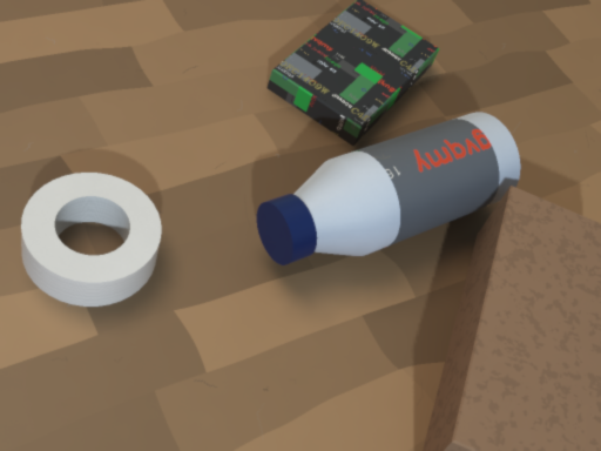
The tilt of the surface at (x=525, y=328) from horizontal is 0°.
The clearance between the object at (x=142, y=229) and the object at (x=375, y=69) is 11.7 cm.
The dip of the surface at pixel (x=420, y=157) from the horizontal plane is 3°.
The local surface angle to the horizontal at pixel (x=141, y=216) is 0°.
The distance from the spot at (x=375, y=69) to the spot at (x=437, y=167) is 10.3 cm.
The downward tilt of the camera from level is 50°.
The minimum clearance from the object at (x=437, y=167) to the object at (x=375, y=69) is 2.4 cm.
